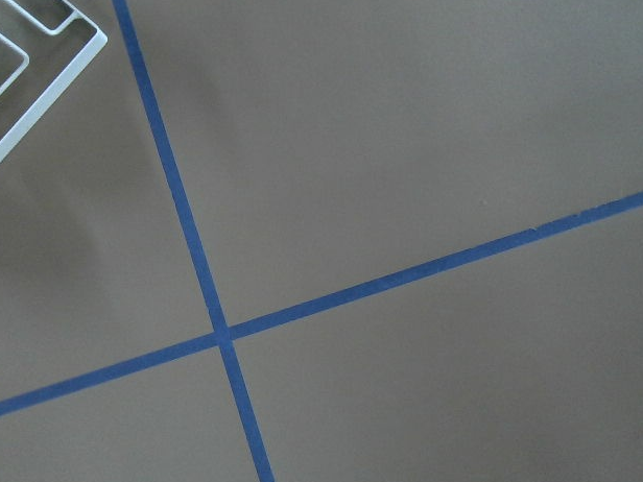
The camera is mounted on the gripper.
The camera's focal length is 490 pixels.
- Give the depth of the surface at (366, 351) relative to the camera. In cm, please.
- 34 cm
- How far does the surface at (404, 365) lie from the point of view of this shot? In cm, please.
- 34 cm
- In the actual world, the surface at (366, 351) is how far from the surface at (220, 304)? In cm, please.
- 11 cm
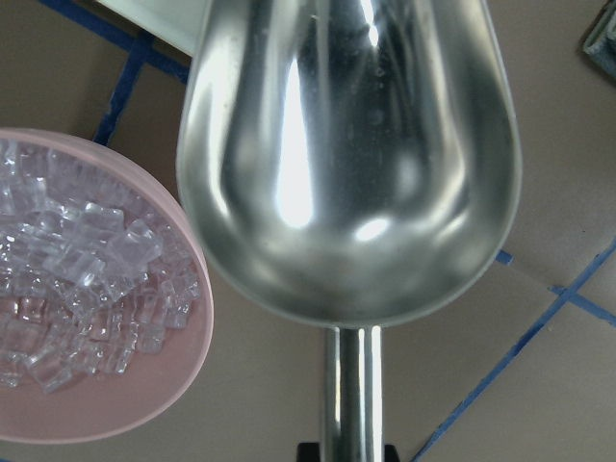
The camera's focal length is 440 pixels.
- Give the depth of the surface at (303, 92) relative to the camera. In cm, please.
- 15 cm
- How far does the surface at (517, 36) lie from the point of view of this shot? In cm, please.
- 30 cm
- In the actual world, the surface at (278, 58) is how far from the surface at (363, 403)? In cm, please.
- 11 cm
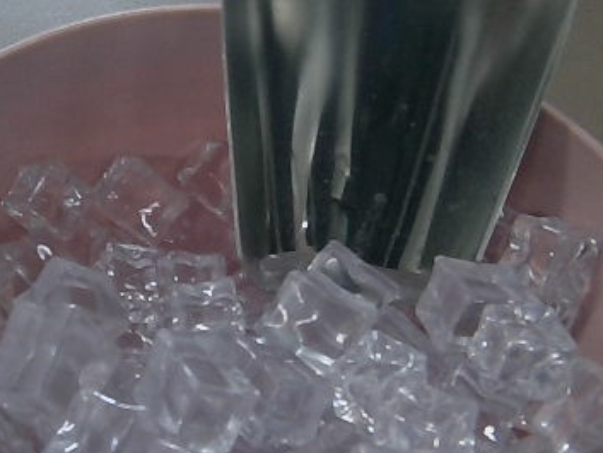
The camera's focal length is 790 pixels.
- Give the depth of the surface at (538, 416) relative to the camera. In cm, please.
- 22 cm
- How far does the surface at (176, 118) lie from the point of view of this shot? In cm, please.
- 28 cm
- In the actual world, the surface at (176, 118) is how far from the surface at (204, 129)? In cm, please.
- 1 cm
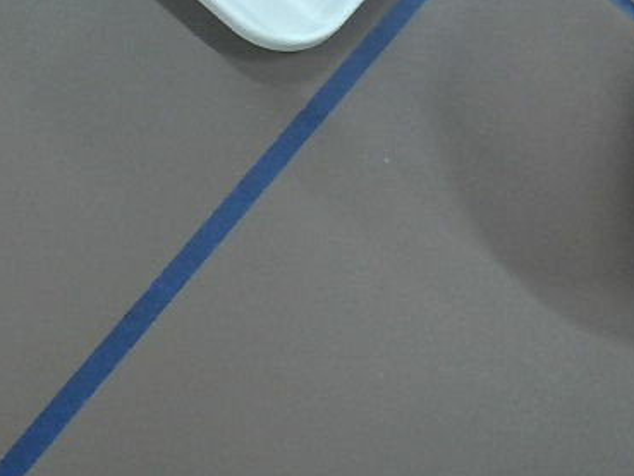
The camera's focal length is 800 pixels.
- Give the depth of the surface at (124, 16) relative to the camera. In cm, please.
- 33 cm
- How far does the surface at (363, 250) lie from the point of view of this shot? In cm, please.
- 33 cm
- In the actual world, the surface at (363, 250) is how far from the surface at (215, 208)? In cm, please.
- 6 cm
